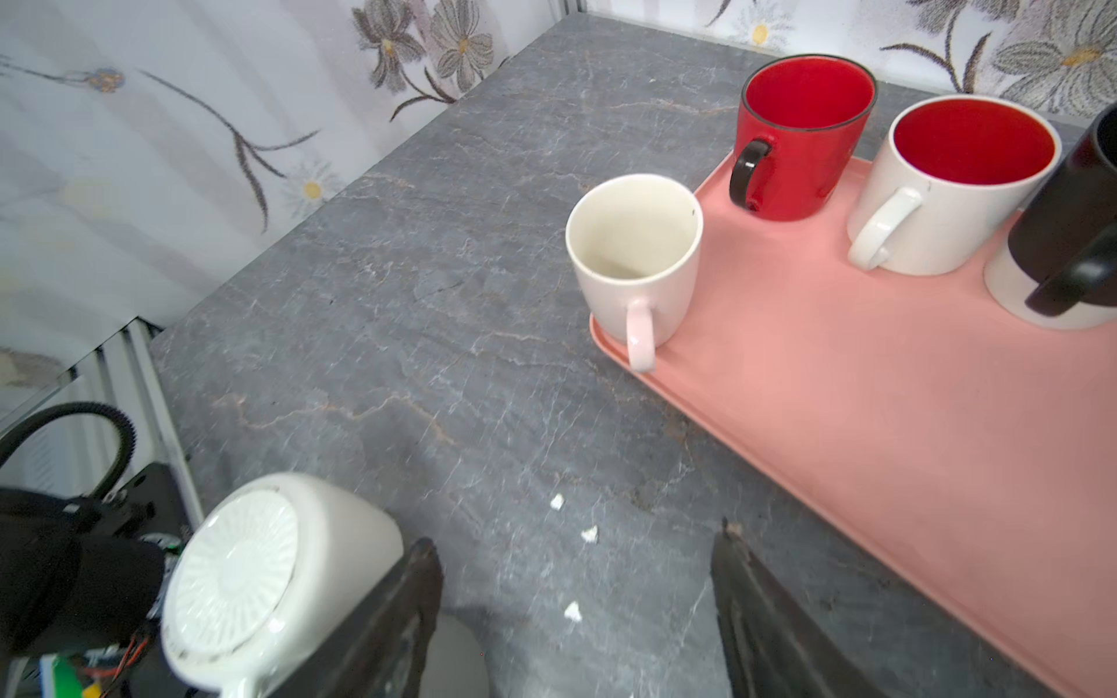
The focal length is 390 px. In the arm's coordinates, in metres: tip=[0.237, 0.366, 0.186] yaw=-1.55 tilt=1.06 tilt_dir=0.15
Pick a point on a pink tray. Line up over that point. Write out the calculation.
Pink tray: at (928, 415)
Going straight down, the gripper lands at: (634, 590)
Error right in the picture ≈ 0.191 m
Error up in the picture ≈ 0.084 m
Picture right, in the arm's axes = (cos(yaw), sin(yaw)) = (cos(-1.55), sin(-1.55)) = (0.021, -1.000)
Picture up, in the arm's axes = (-sin(yaw), cos(yaw)) = (1.000, 0.021)
Move = error right × picture right + error up × picture up = 0.191 × (0.021, -1.000) + 0.084 × (1.000, 0.021) = (0.088, -0.189) m
New position = tip + move = (0.237, 0.366) + (0.088, -0.189) = (0.325, 0.177) m
Length of the move = √(0.088² + (-0.189)²) = 0.208 m
Lined up already (within 0.02 m)? 0.208 ≥ 0.02, so no
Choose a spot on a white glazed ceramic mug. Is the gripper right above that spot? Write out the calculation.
White glazed ceramic mug: at (634, 226)
Going straight down, the gripper lands at: (634, 590)
Error right in the picture ≈ 0.025 m
Error up in the picture ≈ 0.200 m
Picture right, in the arm's axes = (cos(yaw), sin(yaw)) = (cos(-1.55), sin(-1.55)) = (0.021, -1.000)
Picture up, in the arm's axes = (-sin(yaw), cos(yaw)) = (1.000, 0.021)
Move = error right × picture right + error up × picture up = 0.025 × (0.021, -1.000) + 0.200 × (1.000, 0.021) = (0.201, -0.021) m
New position = tip + move = (0.237, 0.366) + (0.201, -0.021) = (0.438, 0.345) m
Length of the move = √(0.201² + (-0.021)²) = 0.202 m
Lined up (within 0.02 m)? 0.202 ≥ 0.02, so no
